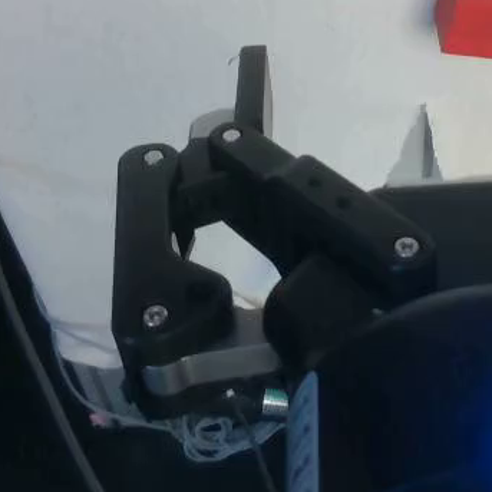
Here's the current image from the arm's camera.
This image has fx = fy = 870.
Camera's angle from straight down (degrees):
51 degrees
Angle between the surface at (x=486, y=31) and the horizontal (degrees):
1 degree
